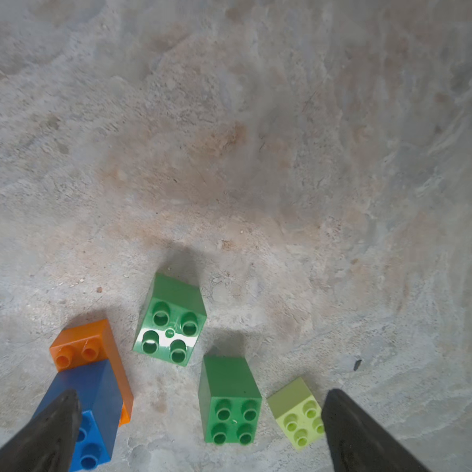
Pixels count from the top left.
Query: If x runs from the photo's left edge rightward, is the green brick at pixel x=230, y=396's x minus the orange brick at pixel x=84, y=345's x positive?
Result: yes
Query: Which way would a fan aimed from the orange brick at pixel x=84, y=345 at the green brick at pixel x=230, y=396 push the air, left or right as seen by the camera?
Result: right
